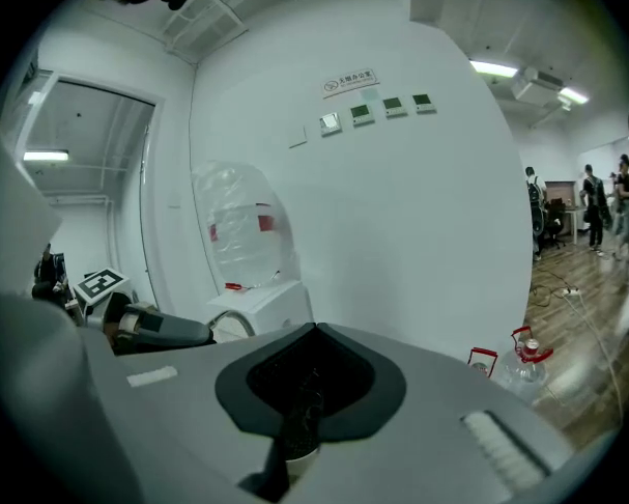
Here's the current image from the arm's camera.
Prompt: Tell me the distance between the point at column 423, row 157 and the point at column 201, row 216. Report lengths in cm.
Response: 115.3

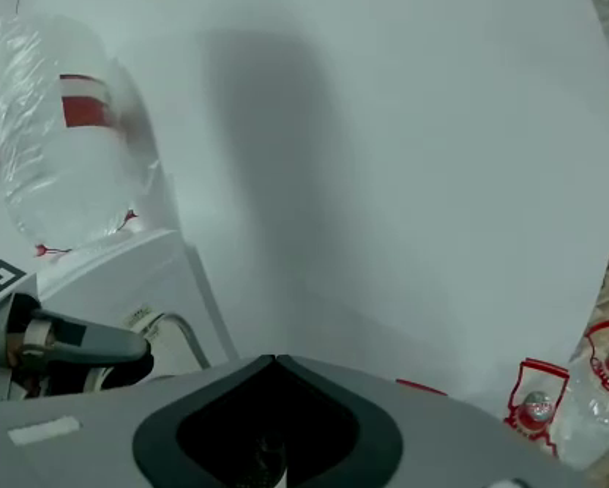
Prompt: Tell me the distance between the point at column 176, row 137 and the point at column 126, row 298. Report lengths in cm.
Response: 30.5

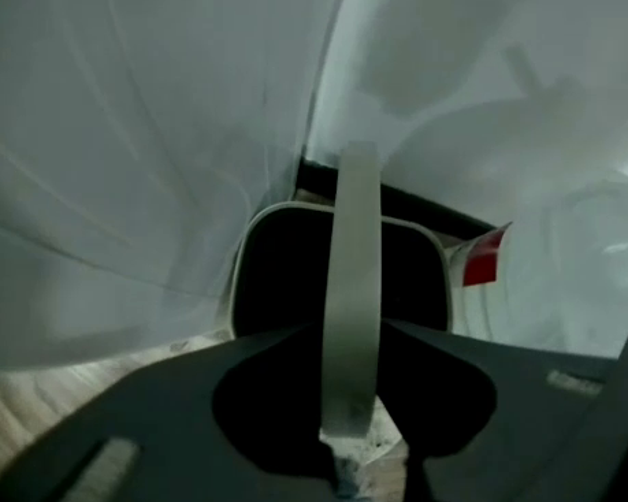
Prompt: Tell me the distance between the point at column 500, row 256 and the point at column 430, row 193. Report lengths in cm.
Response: 20.1

